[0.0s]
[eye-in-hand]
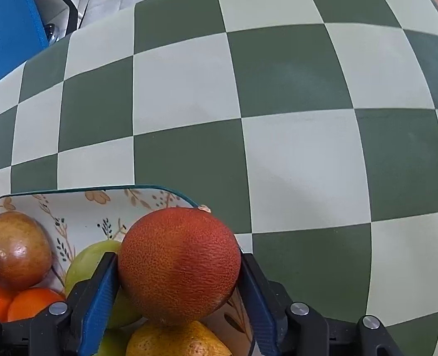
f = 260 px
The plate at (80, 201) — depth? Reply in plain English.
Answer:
In camera coordinates, the plate at (80, 201) has a depth of 15.7 cm.
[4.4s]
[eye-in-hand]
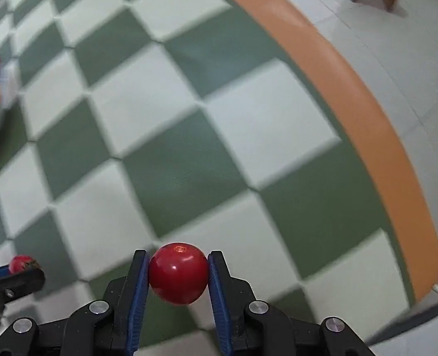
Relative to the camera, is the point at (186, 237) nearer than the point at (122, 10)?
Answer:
Yes.
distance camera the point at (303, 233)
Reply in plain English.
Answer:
The depth of the point at (303, 233) is 16.7 cm.
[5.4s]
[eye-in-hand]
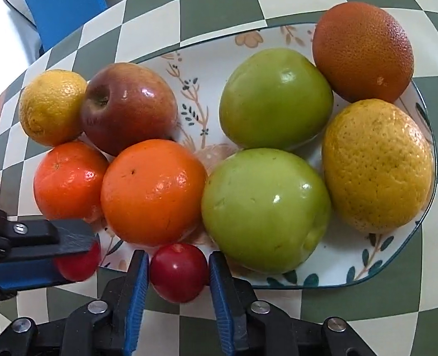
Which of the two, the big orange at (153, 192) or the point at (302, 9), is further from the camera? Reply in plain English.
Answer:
Comparing the big orange at (153, 192) with the point at (302, 9), the object at greater depth is the point at (302, 9).
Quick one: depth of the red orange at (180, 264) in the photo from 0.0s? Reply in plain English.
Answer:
The range from the camera to the red orange at (180, 264) in the photo from 0.0s is 8.6 cm.
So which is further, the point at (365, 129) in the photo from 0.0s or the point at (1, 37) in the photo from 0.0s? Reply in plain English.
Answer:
Of the point at (365, 129) in the photo from 0.0s and the point at (1, 37) in the photo from 0.0s, the one sitting further away is the point at (1, 37) in the photo from 0.0s.
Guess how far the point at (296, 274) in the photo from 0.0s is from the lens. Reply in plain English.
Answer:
The estimated depth of the point at (296, 274) in the photo from 0.0s from the camera is 14.6 cm.
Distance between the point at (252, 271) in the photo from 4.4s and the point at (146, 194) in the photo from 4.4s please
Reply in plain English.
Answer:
The real-world distance between the point at (252, 271) in the photo from 4.4s and the point at (146, 194) in the photo from 4.4s is approximately 9.5 cm.
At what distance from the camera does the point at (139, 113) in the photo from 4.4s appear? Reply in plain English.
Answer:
The point at (139, 113) in the photo from 4.4s is at a depth of 19.3 cm.
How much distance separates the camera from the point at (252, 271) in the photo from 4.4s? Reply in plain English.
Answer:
By my estimate, the point at (252, 271) in the photo from 4.4s is 16.8 cm from the camera.
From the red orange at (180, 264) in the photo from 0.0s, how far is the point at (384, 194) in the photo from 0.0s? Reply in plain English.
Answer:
As the crow flies, the red orange at (180, 264) in the photo from 0.0s to the point at (384, 194) in the photo from 0.0s is 13.6 cm.
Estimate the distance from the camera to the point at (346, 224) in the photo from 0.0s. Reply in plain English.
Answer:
From where the picture was taken, the point at (346, 224) in the photo from 0.0s is about 14.5 cm away.
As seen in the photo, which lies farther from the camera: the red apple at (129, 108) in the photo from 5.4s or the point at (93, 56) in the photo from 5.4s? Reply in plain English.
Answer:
Between the red apple at (129, 108) in the photo from 5.4s and the point at (93, 56) in the photo from 5.4s, the more distant from the lens is the point at (93, 56) in the photo from 5.4s.
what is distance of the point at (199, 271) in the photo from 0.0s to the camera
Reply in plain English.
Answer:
The point at (199, 271) in the photo from 0.0s has a depth from the camera of 8.7 cm.
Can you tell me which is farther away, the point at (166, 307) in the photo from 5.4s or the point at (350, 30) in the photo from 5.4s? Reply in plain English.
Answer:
Seen from the camera, of the point at (166, 307) in the photo from 5.4s and the point at (350, 30) in the photo from 5.4s the further one is the point at (166, 307) in the photo from 5.4s.
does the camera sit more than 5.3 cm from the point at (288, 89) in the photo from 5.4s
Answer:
Yes.
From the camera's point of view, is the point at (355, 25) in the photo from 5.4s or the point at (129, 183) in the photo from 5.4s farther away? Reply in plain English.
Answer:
Of the two, the point at (129, 183) in the photo from 5.4s and the point at (355, 25) in the photo from 5.4s, the farther is the point at (129, 183) in the photo from 5.4s.
